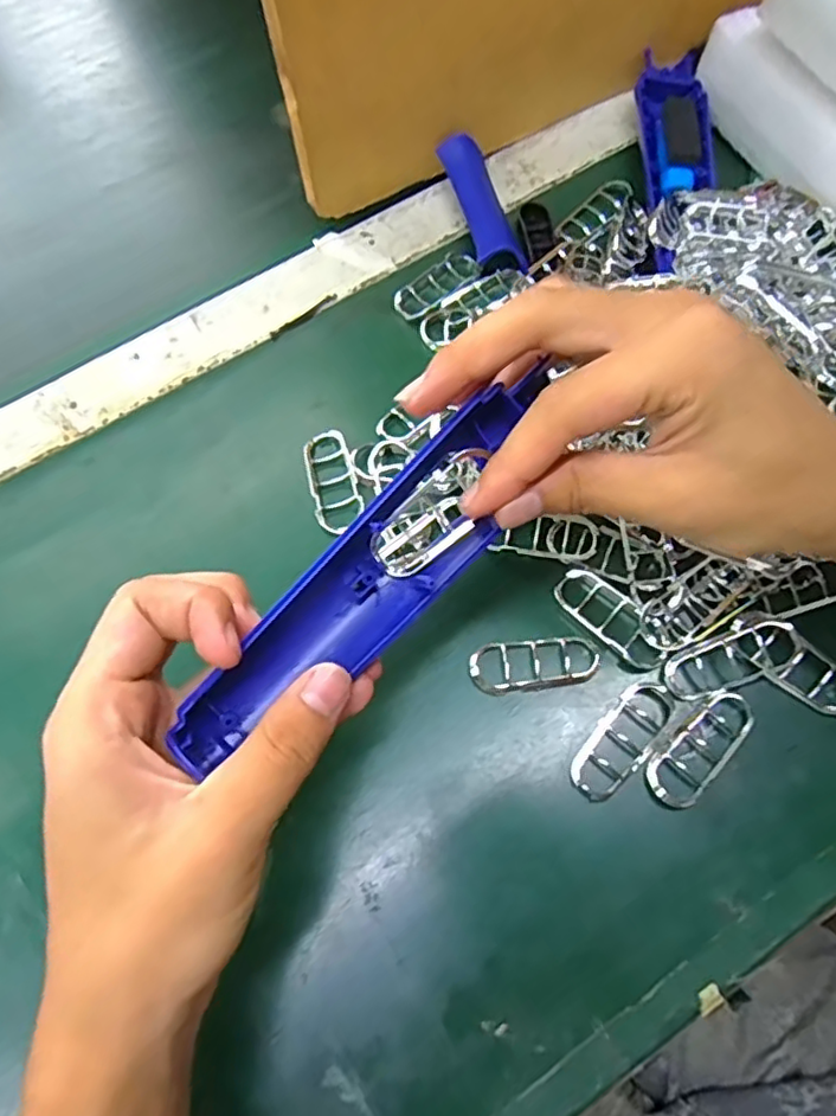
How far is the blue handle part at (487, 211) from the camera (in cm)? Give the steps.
Endpoints: (460, 133), (519, 269)
True span ≈ 7.9 cm
Span in the image = sqrt((519 - 460)^2 + (269 - 133)^2) = 148 px
Focal length ≈ 710 px
Distance from the camera = focal length * true span / span in the image = 710 * 7.9 / 148 = 37.9 cm
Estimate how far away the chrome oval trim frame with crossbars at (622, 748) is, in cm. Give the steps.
Endpoints: (665, 687), (581, 795)
True span ≈ 5.4 cm
Span in the image = sqrt((665 - 581)^2 + (795 - 687)^2) = 137 px
Distance from the camera = focal length * true span / span in the image = 710 * 5.4 / 137 = 28.0 cm
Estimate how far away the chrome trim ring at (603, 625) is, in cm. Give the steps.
Endpoints: (563, 577), (664, 660)
True span ≈ 5.5 cm
Span in the image = sqrt((664 - 563)^2 + (660 - 577)^2) = 131 px
Distance from the camera = focal length * true span / span in the image = 710 * 5.5 / 131 = 29.8 cm
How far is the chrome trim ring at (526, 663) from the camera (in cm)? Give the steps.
Endpoints: (468, 670), (600, 661)
True span ≈ 5.5 cm
Span in the image = sqrt((600 - 468)^2 + (670 - 661)^2) = 132 px
Distance from the camera = focal length * true span / span in the image = 710 * 5.5 / 132 = 29.6 cm
